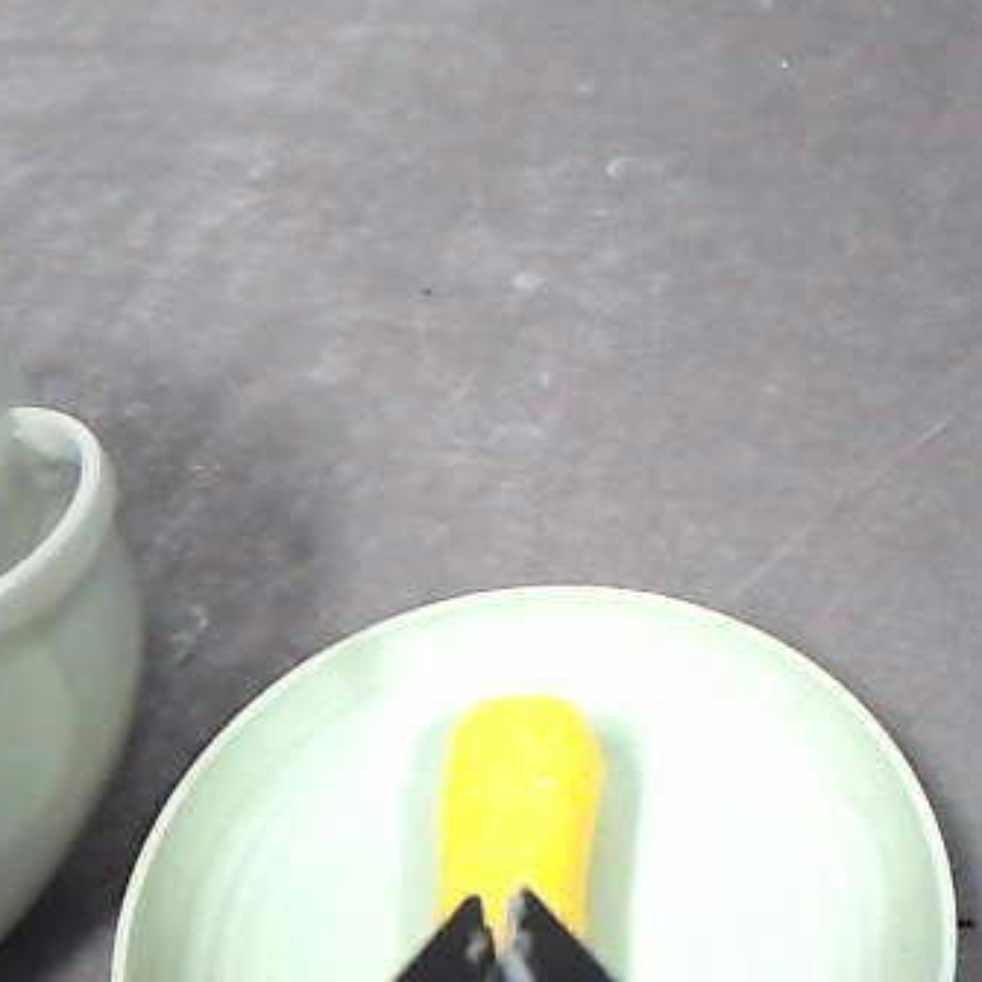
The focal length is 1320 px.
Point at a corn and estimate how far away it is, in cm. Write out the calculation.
Location: (514, 795)
Opposite edges: (440, 811), (594, 829)
Apparent size = √((594 - 440)² + (829 - 811)²) = 155 px
Actual size ≈ 3.8 cm
Depth = focal length · actual size / apparent size = 1320 · 3.8 / 155 = 32.4 cm
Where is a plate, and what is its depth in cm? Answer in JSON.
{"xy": [775, 857], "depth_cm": 33.8}
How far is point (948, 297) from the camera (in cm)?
47.7
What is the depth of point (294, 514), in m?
0.457
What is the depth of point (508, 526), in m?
0.438
